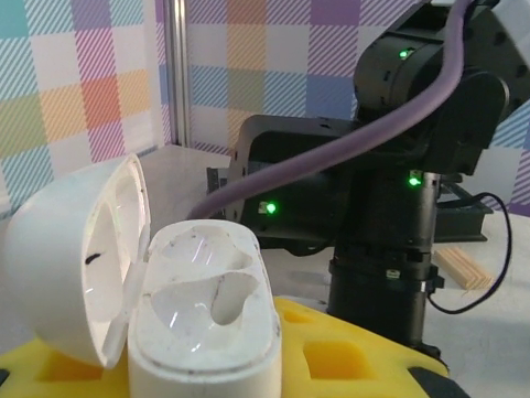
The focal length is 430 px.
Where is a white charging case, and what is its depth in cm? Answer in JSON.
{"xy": [203, 330], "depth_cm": 5.8}
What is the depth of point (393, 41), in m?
0.254
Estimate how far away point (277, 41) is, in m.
0.823
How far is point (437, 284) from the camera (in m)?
0.265
